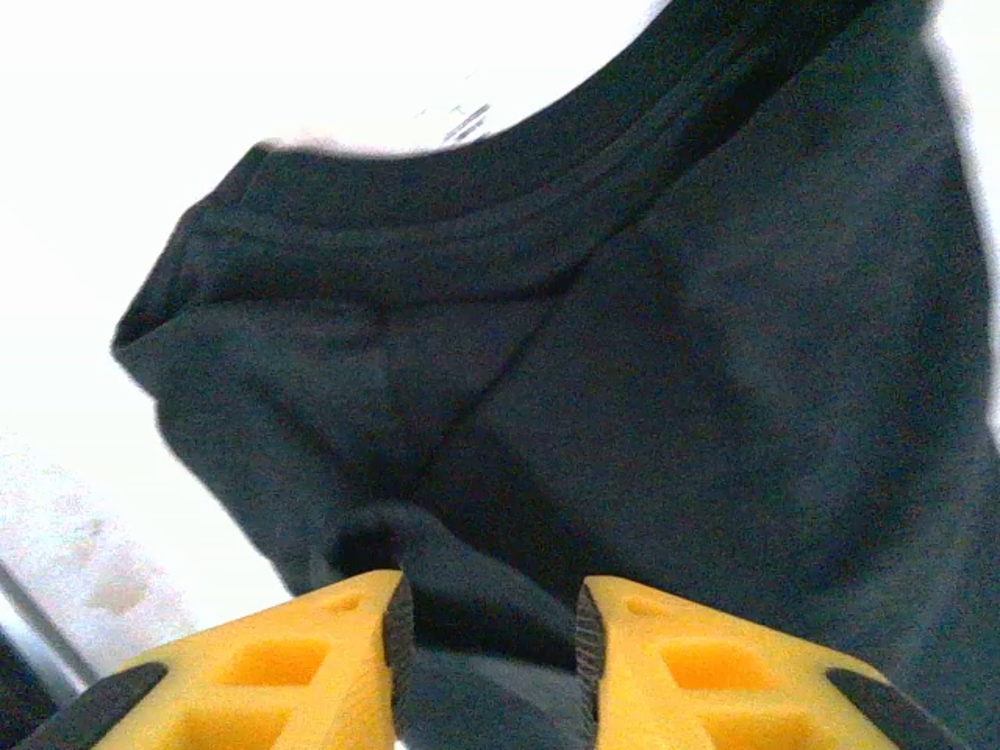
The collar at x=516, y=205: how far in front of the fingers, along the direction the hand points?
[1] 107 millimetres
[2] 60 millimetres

[1] 107 millimetres

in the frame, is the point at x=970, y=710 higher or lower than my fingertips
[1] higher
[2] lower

[2] lower

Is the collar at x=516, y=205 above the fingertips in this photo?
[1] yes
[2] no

[1] yes

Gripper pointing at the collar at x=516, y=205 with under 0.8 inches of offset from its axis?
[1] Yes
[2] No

[2] No

